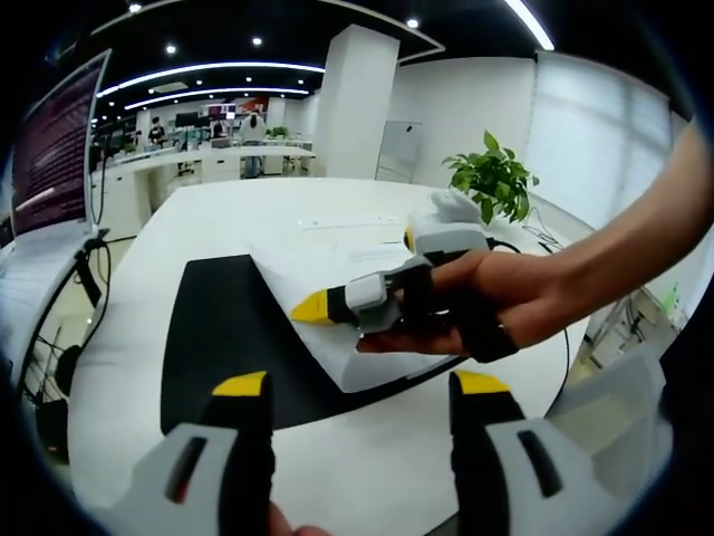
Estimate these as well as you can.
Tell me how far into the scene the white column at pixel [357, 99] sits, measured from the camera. 2.331 metres.
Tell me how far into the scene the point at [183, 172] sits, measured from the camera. 4.225 metres.
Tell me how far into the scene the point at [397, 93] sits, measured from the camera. 3.125 metres.
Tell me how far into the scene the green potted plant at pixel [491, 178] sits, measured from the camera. 0.753 metres.
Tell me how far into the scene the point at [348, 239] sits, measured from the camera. 0.524 metres.
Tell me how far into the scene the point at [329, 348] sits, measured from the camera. 0.214 metres.
